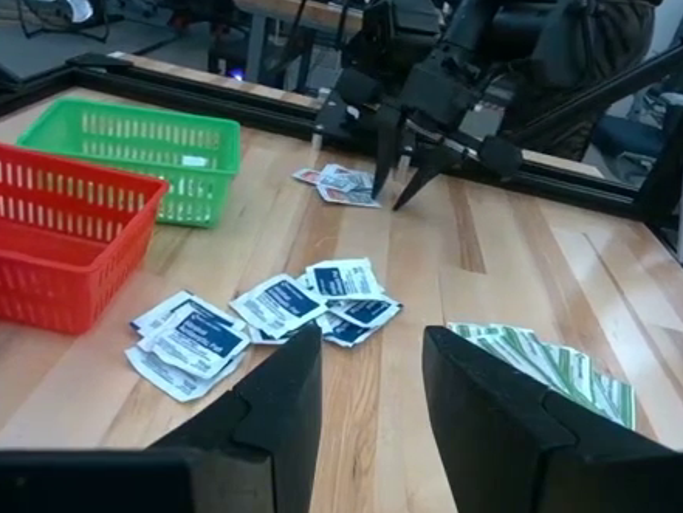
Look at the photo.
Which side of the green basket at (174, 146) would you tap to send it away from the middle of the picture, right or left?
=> right
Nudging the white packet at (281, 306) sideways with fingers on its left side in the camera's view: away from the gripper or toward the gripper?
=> toward the gripper
